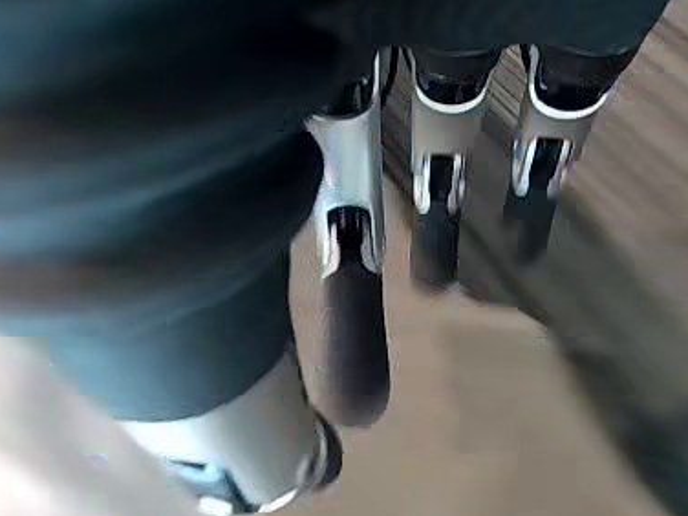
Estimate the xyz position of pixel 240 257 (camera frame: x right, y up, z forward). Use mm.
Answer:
(-12, 0, 64)

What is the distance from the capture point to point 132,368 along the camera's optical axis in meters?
0.07

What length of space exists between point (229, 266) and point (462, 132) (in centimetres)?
9.8

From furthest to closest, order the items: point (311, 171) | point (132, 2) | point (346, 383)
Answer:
point (346, 383)
point (311, 171)
point (132, 2)

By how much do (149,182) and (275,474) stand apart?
55mm

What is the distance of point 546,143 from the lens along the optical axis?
0.14m

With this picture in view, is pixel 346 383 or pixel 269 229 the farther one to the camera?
pixel 346 383

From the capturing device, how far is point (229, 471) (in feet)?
0.28

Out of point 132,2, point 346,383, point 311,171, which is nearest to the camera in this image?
point 132,2

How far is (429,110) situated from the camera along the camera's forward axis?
0.14 m

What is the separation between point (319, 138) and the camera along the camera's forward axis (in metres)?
0.13

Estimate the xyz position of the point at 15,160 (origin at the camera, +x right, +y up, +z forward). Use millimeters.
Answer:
(-28, 8, 51)

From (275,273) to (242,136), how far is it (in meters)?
0.02

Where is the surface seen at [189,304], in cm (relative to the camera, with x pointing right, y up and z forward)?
(-1.7, -0.5, 6.4)

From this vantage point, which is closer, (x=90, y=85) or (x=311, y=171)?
(x=90, y=85)

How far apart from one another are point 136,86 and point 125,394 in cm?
4.0

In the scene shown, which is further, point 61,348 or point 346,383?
point 346,383

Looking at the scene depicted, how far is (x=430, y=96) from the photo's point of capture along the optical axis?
13.6 centimetres

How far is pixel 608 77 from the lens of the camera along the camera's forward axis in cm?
11.4

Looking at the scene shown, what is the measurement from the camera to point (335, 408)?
0.399 ft

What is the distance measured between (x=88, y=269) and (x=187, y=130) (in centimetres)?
1.8

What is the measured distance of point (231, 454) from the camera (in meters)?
0.08

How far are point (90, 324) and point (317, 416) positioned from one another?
50 millimetres
